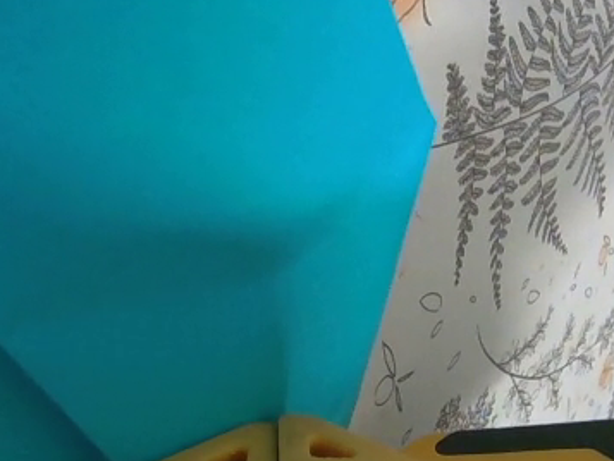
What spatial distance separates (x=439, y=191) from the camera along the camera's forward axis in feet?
0.45

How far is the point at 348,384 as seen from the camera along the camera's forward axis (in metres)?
0.11

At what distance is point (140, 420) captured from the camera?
7.8cm

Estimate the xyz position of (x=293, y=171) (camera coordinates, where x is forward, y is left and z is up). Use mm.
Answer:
(83, 2, 7)

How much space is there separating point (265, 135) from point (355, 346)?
0.04m

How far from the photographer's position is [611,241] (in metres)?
0.24

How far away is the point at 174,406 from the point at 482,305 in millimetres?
103

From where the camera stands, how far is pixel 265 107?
0.249ft

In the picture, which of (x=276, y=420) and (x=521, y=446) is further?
(x=521, y=446)

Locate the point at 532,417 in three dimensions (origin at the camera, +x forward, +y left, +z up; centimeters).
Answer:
(21.6, -7.0, -5.8)

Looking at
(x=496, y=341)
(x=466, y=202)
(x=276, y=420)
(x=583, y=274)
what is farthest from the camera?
(x=583, y=274)

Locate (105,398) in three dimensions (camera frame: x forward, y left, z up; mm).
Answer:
(73, 22, -18)

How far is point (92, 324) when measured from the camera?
69 mm

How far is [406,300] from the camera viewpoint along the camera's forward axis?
136mm

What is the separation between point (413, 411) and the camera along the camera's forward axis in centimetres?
15.1

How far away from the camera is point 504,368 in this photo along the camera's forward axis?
0.615 feet

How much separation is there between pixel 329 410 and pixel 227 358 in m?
0.03

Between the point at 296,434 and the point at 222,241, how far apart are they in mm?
26

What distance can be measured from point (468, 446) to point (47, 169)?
9.2 centimetres

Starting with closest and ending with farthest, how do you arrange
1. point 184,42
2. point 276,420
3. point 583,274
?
point 184,42 → point 276,420 → point 583,274

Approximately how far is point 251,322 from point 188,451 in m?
0.02

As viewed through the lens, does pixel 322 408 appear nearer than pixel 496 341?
Yes
